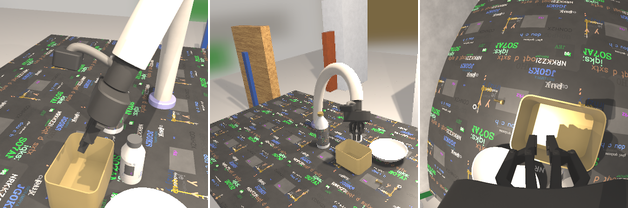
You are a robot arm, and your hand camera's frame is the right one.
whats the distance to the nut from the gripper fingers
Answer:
25.0 cm.
